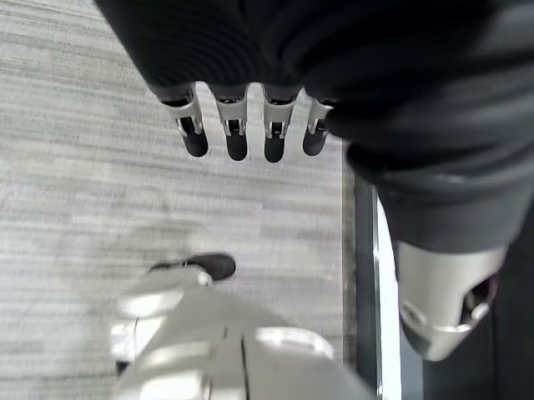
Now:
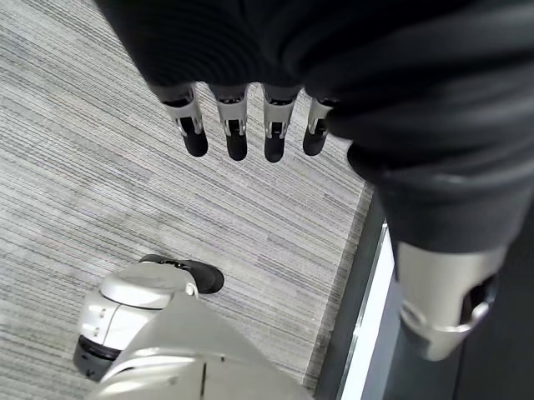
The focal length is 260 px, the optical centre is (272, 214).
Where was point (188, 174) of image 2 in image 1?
[161, 175]
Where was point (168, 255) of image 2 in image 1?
[172, 259]
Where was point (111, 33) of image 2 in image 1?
[27, 63]
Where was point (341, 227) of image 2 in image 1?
[335, 170]
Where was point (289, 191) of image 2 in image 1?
hidden
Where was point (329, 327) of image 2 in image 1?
[355, 271]
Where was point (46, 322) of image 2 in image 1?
[87, 359]
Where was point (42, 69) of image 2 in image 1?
out of view
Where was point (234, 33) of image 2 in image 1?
on the gripper
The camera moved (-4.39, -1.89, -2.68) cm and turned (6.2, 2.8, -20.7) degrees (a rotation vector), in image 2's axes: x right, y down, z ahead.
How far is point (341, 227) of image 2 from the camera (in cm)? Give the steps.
In image 1: (335, 170)
Lens distortion: small
Without the rotation = (335, 170) rotated by (-6.2, -2.8, 20.7) degrees = (328, 221)
Parallax in x = 328 - 341 = -13 px
Pixels from centre = 328 - 272 = 56 px
Depth = (focal length * move right - pixels from centre * move ahead) / parallax = (260 * (-4.39) - 56 * (-2.68)) / (-13) = (-1141.4 - (-150.08)) / (-13) = -991.32 / (-13) = 76.3 cm
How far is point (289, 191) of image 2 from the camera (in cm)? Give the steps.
In image 1: hidden, so can't triangulate
Depth by eye: about 70.6 cm
